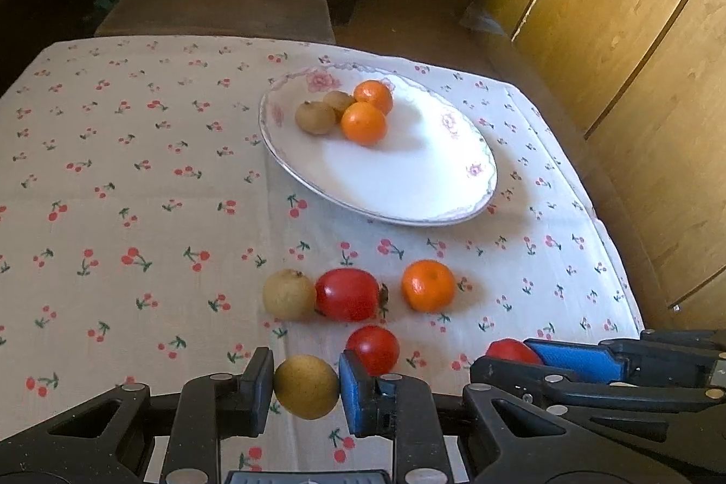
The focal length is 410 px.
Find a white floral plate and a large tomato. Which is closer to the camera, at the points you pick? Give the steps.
White floral plate: pixel (432, 171), depth ≈ 31.1 cm
Large tomato: pixel (347, 293), depth ≈ 21.5 cm
Comparison: 21.5 < 31.1
Closer to the camera: large tomato
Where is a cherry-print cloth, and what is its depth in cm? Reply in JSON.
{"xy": [103, 235], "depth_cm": 22.7}
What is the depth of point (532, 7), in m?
0.82
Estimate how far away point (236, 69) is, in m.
0.35
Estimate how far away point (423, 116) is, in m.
0.34
